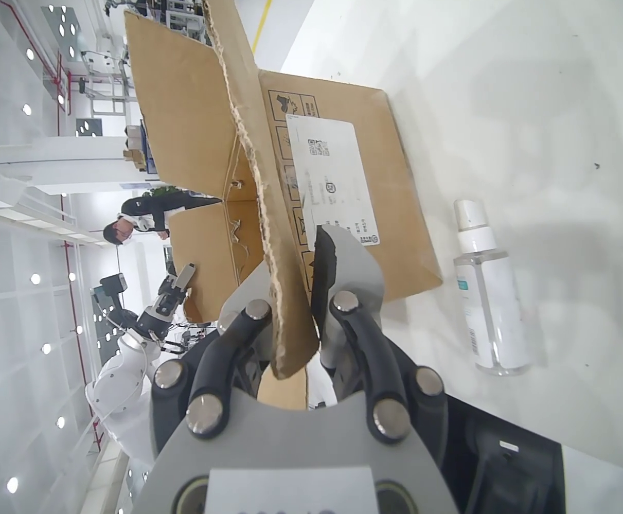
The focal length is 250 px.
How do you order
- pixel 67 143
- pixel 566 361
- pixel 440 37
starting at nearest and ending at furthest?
pixel 566 361 < pixel 440 37 < pixel 67 143

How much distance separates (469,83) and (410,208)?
0.119 m

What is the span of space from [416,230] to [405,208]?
25mm

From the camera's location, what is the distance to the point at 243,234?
45.7 cm

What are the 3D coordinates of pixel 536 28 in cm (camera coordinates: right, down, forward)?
(15.9, -16.1, 14.8)

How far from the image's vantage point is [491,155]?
0.196 m

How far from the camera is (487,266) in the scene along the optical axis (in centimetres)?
18.7

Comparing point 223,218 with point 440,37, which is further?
point 223,218

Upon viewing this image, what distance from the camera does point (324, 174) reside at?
0.211 m

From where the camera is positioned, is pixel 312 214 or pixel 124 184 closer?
pixel 312 214

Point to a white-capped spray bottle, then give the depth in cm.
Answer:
[491,303], 18.7 cm

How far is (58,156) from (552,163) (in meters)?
7.837

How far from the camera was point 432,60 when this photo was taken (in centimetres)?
22.3

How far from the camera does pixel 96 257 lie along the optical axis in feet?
24.125

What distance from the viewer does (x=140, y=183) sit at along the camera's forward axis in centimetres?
576.3

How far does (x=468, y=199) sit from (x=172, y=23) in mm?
5993

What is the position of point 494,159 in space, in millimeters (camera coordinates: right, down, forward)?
(150, -80, 194)

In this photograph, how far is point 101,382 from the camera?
400mm
